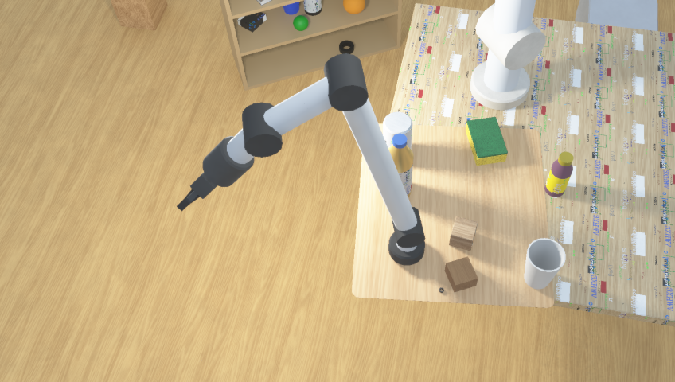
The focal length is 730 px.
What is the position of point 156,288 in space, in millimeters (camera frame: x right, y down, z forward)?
(-584, 315, 2353)

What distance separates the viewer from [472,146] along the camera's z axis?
1.716 m

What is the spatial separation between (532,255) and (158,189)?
1481 millimetres

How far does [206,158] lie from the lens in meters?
1.219

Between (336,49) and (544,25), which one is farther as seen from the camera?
(336,49)

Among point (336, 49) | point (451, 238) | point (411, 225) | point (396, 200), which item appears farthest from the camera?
point (336, 49)

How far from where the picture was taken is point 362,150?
124.0cm

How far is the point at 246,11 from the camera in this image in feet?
8.164

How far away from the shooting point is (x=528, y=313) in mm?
2247

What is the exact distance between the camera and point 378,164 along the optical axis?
1265 mm

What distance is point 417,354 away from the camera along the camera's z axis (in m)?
2.192

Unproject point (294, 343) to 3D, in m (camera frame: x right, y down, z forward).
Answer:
(-0.130, 0.466, 2.229)

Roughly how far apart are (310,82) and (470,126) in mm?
1186

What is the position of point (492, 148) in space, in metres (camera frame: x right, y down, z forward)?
(0.358, -0.099, 1.688)

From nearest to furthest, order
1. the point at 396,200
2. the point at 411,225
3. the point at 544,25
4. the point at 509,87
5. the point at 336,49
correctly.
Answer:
1. the point at 396,200
2. the point at 411,225
3. the point at 509,87
4. the point at 544,25
5. the point at 336,49

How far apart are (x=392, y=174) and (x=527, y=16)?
0.539 m

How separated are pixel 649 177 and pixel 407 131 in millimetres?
571

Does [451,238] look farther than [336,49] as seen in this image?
No

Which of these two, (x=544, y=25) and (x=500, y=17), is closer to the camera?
(x=500, y=17)

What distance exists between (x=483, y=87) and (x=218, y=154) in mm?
841

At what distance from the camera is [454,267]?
152.7 cm

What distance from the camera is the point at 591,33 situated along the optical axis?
6.306 ft

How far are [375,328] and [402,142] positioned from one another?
2.954 ft
